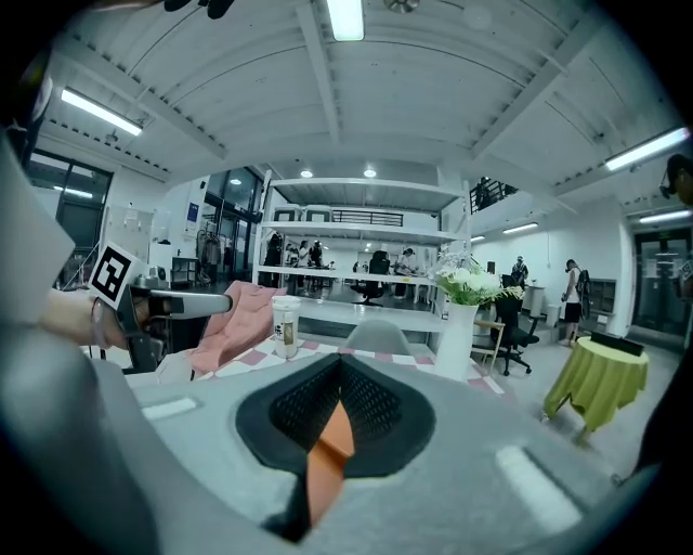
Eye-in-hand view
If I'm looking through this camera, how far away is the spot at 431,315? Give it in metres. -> 1.677 metres
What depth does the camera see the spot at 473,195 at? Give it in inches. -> 153.3 inches
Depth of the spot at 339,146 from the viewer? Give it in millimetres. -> 1880 millimetres
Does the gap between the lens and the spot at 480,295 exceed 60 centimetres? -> No
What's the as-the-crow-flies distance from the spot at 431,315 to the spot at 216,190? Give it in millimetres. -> 6128 millimetres
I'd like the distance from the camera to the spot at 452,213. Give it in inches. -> 64.6 inches
